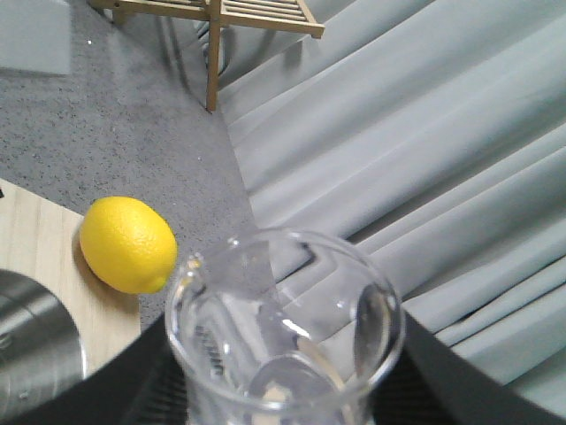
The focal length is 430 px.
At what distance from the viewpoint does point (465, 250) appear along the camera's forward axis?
1.954 ft

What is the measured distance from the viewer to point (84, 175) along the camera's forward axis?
439 mm

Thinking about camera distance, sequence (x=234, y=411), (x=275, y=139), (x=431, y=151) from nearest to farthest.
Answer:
1. (x=234, y=411)
2. (x=431, y=151)
3. (x=275, y=139)

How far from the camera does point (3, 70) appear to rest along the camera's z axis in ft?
0.386

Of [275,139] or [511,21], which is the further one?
[275,139]

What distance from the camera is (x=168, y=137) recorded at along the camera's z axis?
2.128 feet

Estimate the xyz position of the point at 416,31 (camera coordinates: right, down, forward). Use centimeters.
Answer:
(21.8, -28.8, 73.4)

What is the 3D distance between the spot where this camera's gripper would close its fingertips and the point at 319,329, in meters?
0.010

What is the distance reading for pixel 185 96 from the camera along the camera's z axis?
805 mm

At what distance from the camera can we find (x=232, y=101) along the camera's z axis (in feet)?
3.074

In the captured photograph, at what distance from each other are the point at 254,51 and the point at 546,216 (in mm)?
686

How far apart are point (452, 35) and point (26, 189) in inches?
25.71

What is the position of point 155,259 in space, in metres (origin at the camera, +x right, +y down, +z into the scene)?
(-0.101, 0.044, 0.333)

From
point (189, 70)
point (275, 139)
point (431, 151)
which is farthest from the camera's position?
point (189, 70)

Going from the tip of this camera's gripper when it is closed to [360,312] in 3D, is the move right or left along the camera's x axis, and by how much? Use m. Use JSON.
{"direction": "right", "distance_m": 0.018}

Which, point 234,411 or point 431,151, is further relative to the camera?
point 431,151

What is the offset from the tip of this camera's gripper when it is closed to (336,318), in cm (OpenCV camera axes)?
(1.3, -0.1, 0.0)

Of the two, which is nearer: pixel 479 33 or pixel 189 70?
pixel 479 33

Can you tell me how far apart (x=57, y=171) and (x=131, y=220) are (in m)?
0.125

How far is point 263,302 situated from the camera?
0.122 m

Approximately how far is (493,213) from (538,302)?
124 mm

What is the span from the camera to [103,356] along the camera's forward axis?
1.051 ft

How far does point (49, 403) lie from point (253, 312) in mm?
62

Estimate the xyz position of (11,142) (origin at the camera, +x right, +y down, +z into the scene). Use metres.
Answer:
(-0.238, -0.052, 0.377)

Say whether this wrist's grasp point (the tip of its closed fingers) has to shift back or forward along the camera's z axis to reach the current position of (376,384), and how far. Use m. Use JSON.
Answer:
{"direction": "back", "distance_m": 0.036}

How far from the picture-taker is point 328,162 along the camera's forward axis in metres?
0.783

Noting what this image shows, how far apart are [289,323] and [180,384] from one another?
0.042 metres
